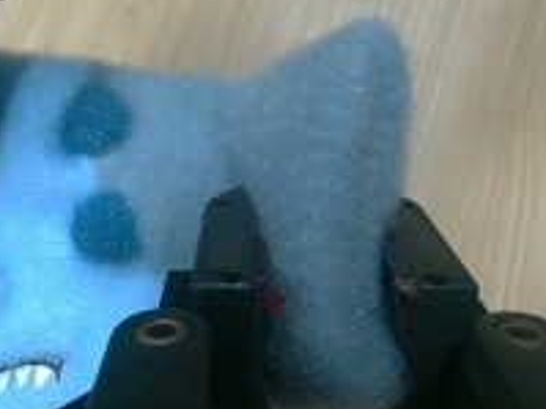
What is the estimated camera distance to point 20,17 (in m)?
0.348

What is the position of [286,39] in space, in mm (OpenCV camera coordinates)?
(6, -77, 280)

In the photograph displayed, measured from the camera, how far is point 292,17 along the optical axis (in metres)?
0.283

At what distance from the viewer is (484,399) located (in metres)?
0.068

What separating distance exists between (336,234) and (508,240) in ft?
0.493

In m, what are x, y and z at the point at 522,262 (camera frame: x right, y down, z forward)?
(0.088, 0.020, 0.212)

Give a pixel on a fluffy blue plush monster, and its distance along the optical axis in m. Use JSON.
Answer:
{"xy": [83, 207], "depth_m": 0.111}

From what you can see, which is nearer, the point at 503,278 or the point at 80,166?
the point at 80,166

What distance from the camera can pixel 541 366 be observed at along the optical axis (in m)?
0.066

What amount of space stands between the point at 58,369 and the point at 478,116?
18.5 centimetres

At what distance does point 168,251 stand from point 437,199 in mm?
148

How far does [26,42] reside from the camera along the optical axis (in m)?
0.338

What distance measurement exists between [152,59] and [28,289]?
203 millimetres

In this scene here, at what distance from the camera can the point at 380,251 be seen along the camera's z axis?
88 millimetres

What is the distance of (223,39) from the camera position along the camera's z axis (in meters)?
0.292

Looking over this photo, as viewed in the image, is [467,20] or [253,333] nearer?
[253,333]

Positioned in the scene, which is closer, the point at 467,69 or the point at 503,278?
the point at 503,278

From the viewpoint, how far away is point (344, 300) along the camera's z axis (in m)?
0.082
